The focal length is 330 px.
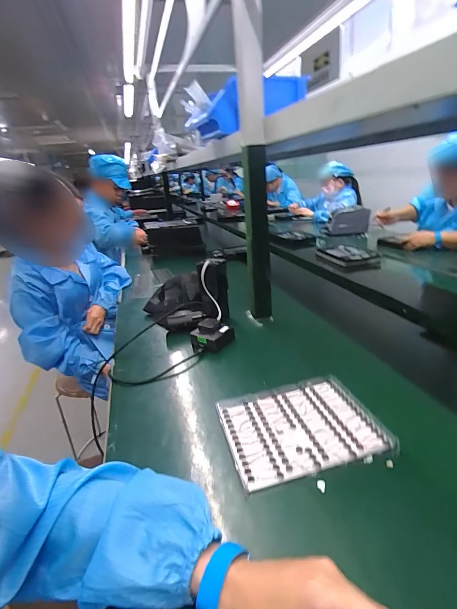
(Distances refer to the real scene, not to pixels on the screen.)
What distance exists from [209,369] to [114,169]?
1.529m

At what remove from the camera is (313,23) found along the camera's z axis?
151.2 cm

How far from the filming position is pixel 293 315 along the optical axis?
834mm

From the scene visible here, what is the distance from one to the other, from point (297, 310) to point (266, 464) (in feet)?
1.609

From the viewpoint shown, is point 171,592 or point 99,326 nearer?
point 171,592

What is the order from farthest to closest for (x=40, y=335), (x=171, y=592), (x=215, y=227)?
(x=215, y=227) > (x=40, y=335) > (x=171, y=592)

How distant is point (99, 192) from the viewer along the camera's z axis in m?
1.771

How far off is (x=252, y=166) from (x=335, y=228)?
1.020 meters

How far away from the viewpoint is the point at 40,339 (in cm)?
94.6

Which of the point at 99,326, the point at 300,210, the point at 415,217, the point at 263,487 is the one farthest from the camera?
the point at 300,210

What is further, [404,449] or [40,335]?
[40,335]

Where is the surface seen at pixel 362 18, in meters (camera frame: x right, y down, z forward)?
(0.503, -1.073, 1.241)

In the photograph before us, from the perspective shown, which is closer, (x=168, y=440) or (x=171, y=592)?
(x=171, y=592)

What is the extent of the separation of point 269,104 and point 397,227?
890mm

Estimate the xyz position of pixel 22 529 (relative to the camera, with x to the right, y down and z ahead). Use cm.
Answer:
(-19.5, 21.3, 31.3)

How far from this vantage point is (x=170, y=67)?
2.085 m

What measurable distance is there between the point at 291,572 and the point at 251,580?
1.30 inches

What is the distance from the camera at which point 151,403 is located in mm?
566

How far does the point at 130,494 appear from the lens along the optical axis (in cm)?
32.8

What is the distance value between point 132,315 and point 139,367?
29.3 cm

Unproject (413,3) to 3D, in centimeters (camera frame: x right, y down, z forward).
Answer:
(59.3, -96.7, 106.2)

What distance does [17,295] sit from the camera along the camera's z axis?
0.931 m

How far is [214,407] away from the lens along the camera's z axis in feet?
1.768
